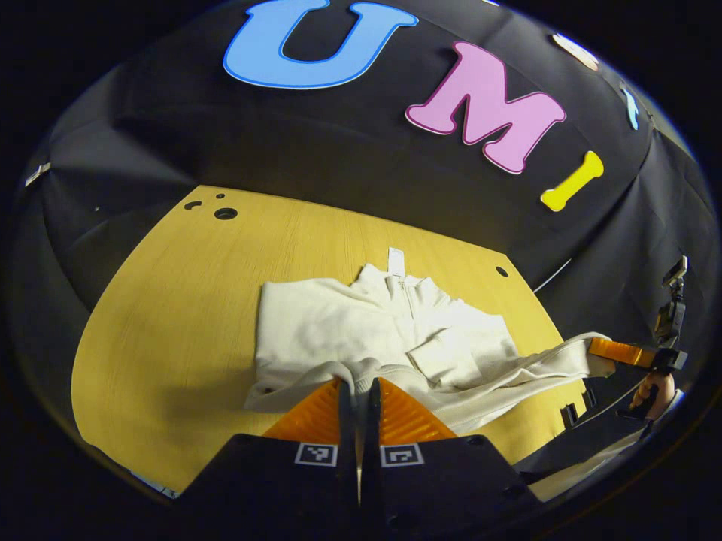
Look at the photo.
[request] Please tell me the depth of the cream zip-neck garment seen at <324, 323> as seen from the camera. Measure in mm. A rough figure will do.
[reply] around 342mm
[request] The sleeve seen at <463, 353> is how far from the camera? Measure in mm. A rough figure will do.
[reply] around 374mm
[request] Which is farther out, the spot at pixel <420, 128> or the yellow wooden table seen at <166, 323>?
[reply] the spot at pixel <420, 128>
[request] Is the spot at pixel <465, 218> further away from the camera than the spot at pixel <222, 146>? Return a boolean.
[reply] true
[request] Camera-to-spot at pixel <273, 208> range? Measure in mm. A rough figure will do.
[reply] around 557mm
